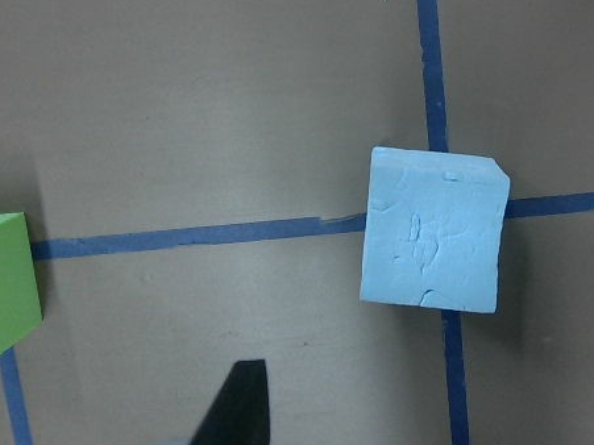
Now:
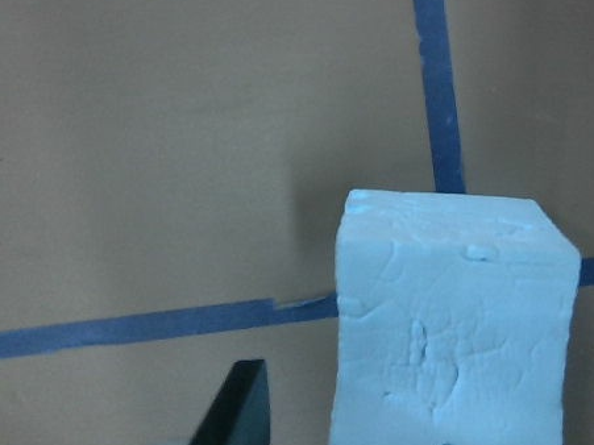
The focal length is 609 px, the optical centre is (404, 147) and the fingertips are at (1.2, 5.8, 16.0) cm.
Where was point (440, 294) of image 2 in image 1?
[429, 199]
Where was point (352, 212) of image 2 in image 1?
[377, 156]
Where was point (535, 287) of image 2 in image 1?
[483, 197]
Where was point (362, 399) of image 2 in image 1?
[381, 260]
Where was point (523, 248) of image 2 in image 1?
[478, 174]
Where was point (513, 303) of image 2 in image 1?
[470, 206]
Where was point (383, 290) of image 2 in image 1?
[397, 195]
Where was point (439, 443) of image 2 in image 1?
[425, 288]
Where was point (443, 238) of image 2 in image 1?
[432, 168]
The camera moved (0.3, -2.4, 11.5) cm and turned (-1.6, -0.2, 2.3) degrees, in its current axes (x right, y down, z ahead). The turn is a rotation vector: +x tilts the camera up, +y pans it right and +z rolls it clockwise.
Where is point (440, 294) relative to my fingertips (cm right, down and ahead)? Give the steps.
Same point in image 1: (429, 199)
Lens distortion: small
Without the rotation = (429, 199) rotated by (1.6, 0.2, -2.3) degrees = (433, 181)
Parallax in y = 181 - 294 = -113 px
Pixels from centre = 181 - 147 = 34 px
Depth = (focal length * move down - pixels from centre * move ahead) / parallax = (609 * (-2.4) - 34 * 11.5) / (-113) = (-1461.6 - 391) / (-113) = -1852.6 / (-113) = 16.4 cm
Right of the camera = (x - centre x) * depth / focal length = (440 - 404) * 16.4 / 609 = 1.0 cm
Down from the camera = (y - centre y) * depth / focal length = (294 - 147) * 16.4 / 609 = 4.0 cm
Offset = (right, down, depth) - fingertips = (1.0, 4.0, 16.4) - (1.2, 5.8, 16.0) = (-0.2, -1.8, 0.4) cm
Between the fingers? no
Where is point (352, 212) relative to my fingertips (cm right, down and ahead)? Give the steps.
Same point in image 1: (377, 156)
Lens distortion: small
Without the rotation = (377, 156) rotated by (1.6, 0.2, -2.3) degrees = (379, 140)
Parallax in y = 140 - 212 = -72 px
Pixels from centre = 140 - 147 = -7 px
Depth = (focal length * move down - pixels from centre * move ahead) / parallax = (609 * (-2.4) - (-7) * 11.5) / (-72) = (-1461.6 - (-80.5)) / (-72) = -1381.1 / (-72) = 19.2 cm
Right of the camera = (x - centre x) * depth / focal length = (352 - 404) * 19.2 / 609 = -1.6 cm
Down from the camera = (y - centre y) * depth / focal length = (212 - 147) * 19.2 / 609 = 2.0 cm
Offset = (right, down, depth) - fingertips = (-1.6, 2.0, 19.2) - (1.2, 5.8, 16.0) = (-2.8, -3.8, 3.2) cm
Between the fingers? no
